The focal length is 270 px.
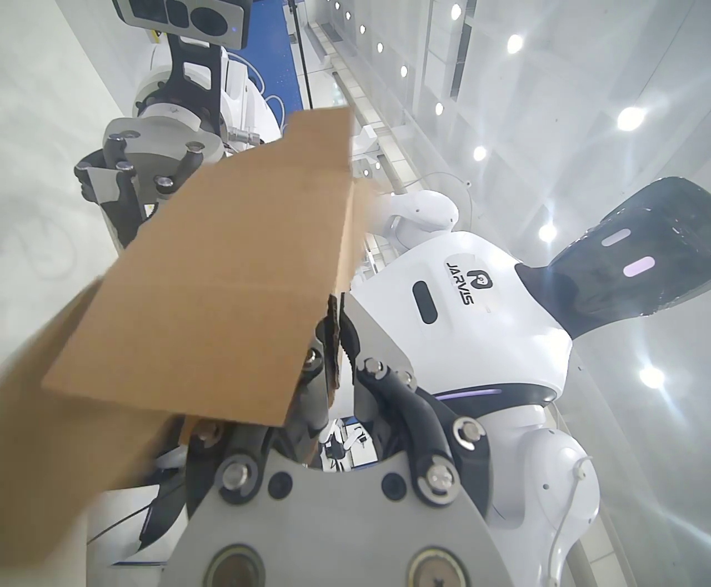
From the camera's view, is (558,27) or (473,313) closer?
(473,313)

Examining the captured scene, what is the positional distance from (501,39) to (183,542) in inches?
236.75

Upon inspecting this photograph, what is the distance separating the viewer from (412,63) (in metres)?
5.289

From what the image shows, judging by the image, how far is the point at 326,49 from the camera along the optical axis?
647.6cm

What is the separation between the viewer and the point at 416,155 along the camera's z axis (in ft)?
20.069

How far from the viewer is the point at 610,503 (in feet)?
11.884

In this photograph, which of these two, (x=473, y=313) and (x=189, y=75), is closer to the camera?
(x=189, y=75)

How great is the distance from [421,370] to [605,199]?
188.77 inches

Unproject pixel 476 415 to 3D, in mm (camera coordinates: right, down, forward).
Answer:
(191, 163, 364)

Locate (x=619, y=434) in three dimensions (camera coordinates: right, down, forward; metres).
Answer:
(4.036, 1.953, 3.480)

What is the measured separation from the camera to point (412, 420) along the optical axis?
0.070 metres

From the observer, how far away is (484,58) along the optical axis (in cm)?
410.1

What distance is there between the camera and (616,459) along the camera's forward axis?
3.527 meters

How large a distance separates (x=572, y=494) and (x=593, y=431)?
5.568m

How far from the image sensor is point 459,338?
1.109ft

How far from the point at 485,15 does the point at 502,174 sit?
97.23 inches

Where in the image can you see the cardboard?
(222,277)

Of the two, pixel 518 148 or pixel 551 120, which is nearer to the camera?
pixel 551 120
